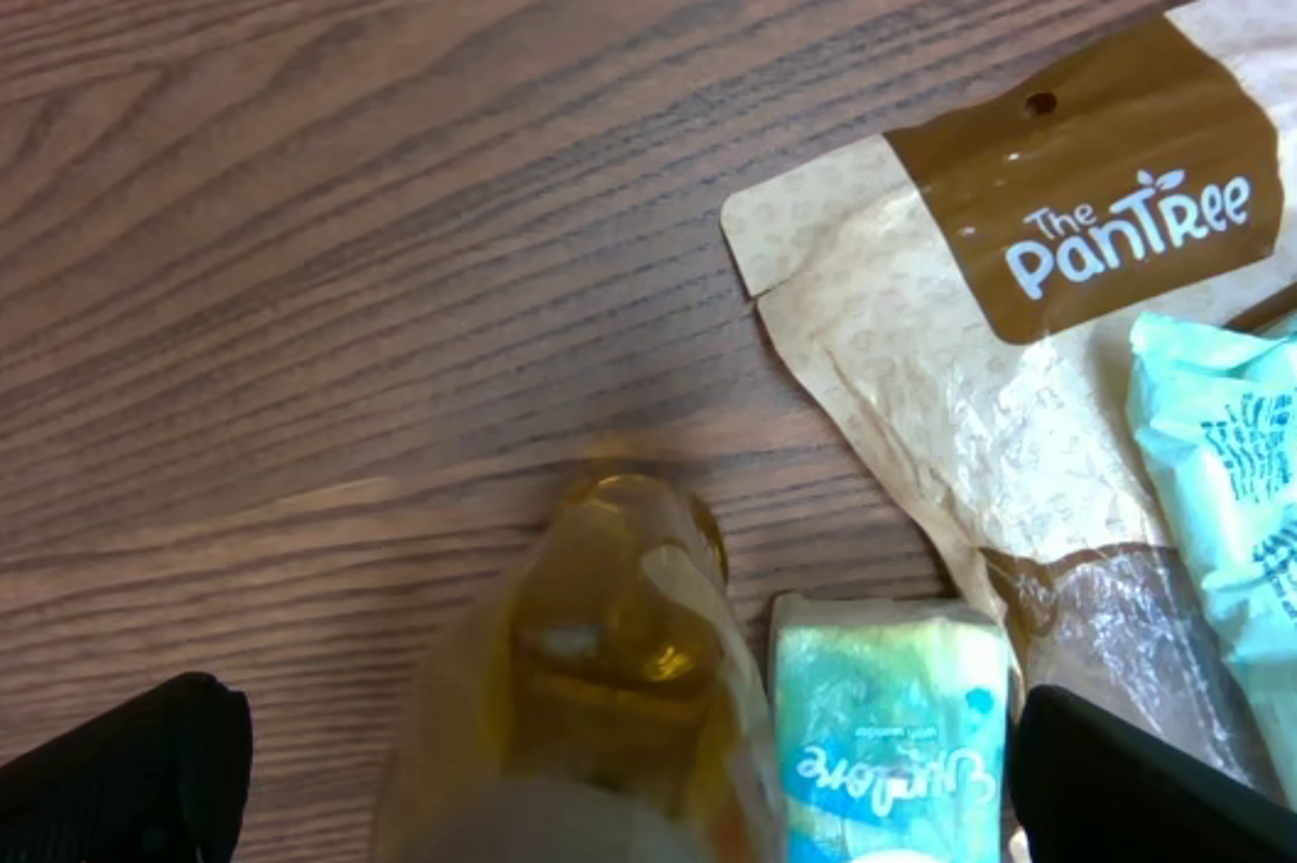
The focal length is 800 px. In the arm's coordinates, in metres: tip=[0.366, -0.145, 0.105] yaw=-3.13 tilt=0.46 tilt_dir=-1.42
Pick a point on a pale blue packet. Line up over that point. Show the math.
Pale blue packet: pixel (1263, 413)
Spot straight below the gripper: (645, 572)
Offset right in the image ≈ 0.115 m
Offset up in the image ≈ 0.040 m
Image right, in the arm's axes = (cos(yaw), sin(yaw)) = (cos(-3.13), sin(-3.13)) = (-1.000, -0.012)
Image up, in the arm's axes = (-sin(yaw), cos(yaw)) = (0.012, -1.000)
Move = offset right × image right + offset up × image up = 0.115 × (-1.000, -0.012) + 0.040 × (0.012, -1.000) = (-0.115, -0.041) m
New position = tip + move = (0.366, -0.145) + (-0.115, -0.041) = (0.251, -0.186) m
Length of the move = √((-0.115)² + (-0.041)²) = 0.122 m
Lined up already (within 0.02 m)? 0.122 ≥ 0.02, so no
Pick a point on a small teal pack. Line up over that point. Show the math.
Small teal pack: pixel (893, 668)
Spot straight below the gripper: (645, 572)
Offset right in the image ≈ 0.056 m
Offset up in the image ≈ -0.016 m
Image right, in the arm's axes = (cos(yaw), sin(yaw)) = (cos(-3.13), sin(-3.13)) = (-1.000, -0.012)
Image up, in the arm's axes = (-sin(yaw), cos(yaw)) = (0.012, -1.000)
Move = offset right × image right + offset up × image up = 0.056 × (-1.000, -0.012) + (-0.016) × (0.012, -1.000) = (-0.056, 0.015) m
New position = tip + move = (0.366, -0.145) + (-0.056, 0.015) = (0.310, -0.130) m
Length of the move = √((-0.056)² + 0.015²) = 0.058 m
Lined up already (within 0.02 m)? 0.058 ≥ 0.02, so no
